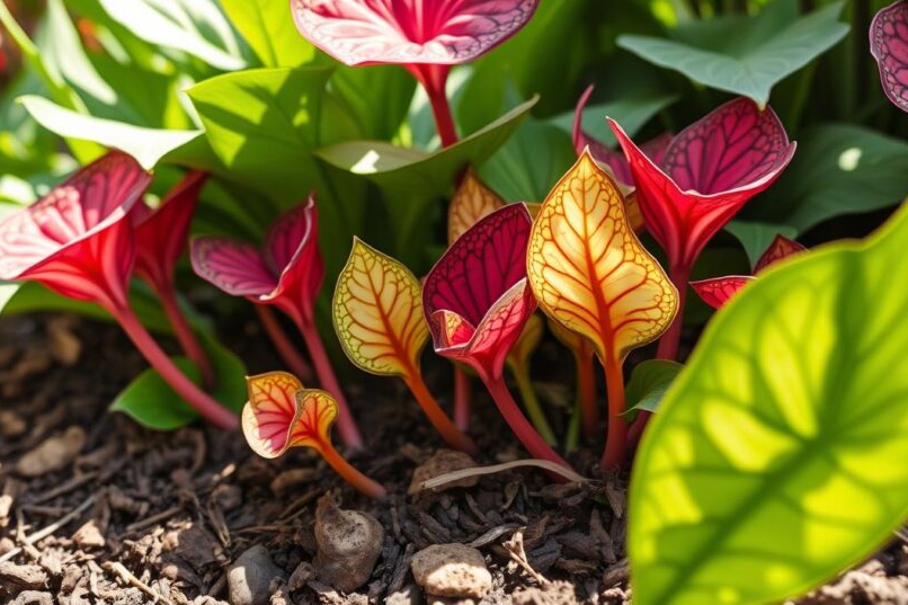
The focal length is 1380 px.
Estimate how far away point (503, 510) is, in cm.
69.2
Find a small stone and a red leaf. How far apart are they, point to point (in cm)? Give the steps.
Small stone: at (345, 545), depth ≈ 67.1 cm
Red leaf: at (706, 175), depth ≈ 67.8 cm
Gap in the image plane ≈ 25.2 cm
Depth gap = 67.8 - 67.1 = 0.7 cm
Total distance = √(gap in the image plane² + depth gap²) = √(25.2² + 0.7²) = 25.2 cm
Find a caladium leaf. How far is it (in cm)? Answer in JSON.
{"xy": [599, 278], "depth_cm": 60.2}
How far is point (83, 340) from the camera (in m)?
0.95
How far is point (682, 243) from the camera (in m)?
0.65
